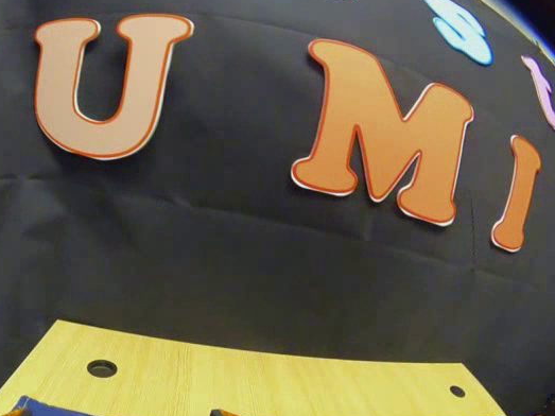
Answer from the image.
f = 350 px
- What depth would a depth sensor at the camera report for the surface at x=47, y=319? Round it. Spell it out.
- Fifty-five centimetres.
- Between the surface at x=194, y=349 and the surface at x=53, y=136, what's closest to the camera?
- The surface at x=53, y=136.
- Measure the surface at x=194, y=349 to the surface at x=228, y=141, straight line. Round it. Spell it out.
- Forty-seven centimetres.
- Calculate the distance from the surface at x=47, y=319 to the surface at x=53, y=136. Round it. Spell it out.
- Forty-four centimetres.
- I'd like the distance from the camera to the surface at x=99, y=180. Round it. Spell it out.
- Fifty-three centimetres.
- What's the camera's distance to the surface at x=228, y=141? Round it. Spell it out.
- Fifty-five centimetres.
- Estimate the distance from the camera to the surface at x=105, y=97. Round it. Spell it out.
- Forty-nine centimetres.
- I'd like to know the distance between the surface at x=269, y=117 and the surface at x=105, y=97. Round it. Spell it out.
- Twenty-seven centimetres.
